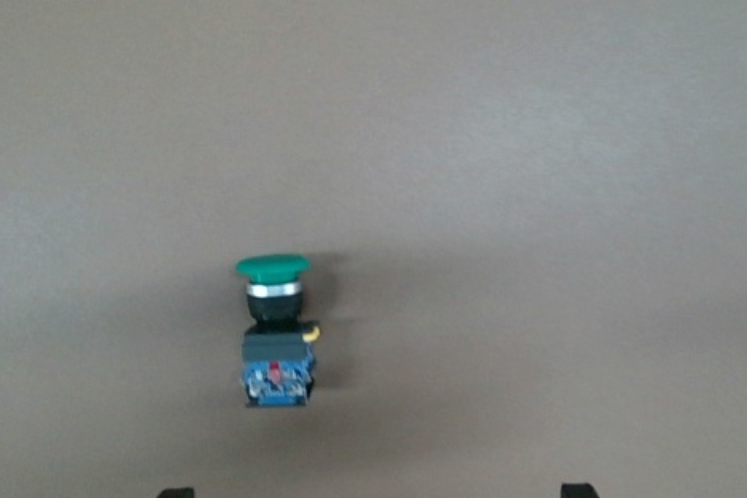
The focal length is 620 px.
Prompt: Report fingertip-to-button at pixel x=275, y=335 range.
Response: 17.7 cm

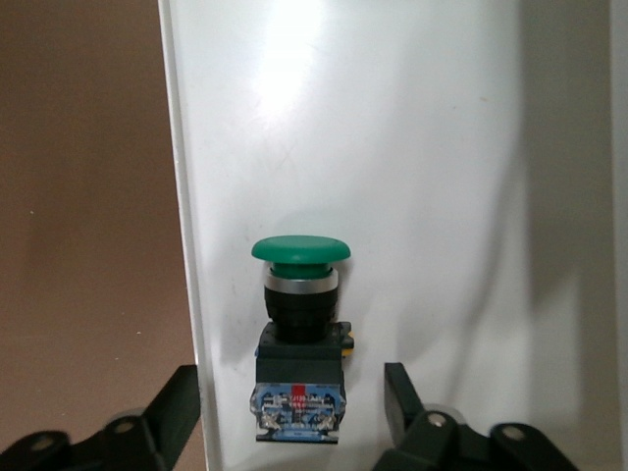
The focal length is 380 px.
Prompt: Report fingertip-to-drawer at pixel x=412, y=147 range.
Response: 11.1 cm

